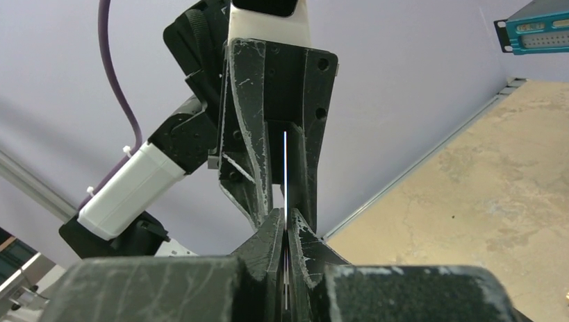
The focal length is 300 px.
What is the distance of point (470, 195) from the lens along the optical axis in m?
0.58

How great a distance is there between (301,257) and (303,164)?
9.7cm

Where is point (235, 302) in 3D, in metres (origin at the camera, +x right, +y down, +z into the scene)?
(-0.005, 0.015, 0.033)

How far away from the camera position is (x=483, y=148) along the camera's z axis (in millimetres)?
652

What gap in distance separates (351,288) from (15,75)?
76.7cm

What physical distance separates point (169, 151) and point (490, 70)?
2.760 ft

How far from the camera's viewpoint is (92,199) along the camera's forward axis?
0.37m

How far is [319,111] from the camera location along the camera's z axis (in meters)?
0.19

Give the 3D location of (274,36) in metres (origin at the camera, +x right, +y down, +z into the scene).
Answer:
(-0.007, -0.080, 0.195)

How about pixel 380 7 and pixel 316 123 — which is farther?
pixel 380 7

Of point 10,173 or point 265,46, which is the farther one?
point 10,173

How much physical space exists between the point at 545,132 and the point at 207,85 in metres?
0.66

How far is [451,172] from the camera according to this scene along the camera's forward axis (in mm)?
661

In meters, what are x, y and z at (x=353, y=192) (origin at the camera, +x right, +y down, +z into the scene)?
(0.185, 0.085, 0.807)

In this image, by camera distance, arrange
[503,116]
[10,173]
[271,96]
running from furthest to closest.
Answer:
1. [503,116]
2. [10,173]
3. [271,96]

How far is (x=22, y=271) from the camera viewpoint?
0.98 m

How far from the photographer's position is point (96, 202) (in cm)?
36.8

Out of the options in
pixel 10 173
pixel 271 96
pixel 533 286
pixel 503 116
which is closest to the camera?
pixel 271 96

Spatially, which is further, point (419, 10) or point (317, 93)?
point (419, 10)

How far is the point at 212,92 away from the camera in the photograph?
280mm

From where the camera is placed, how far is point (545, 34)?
1.001 feet

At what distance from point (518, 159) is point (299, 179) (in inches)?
23.62

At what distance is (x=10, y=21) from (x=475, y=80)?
1023mm
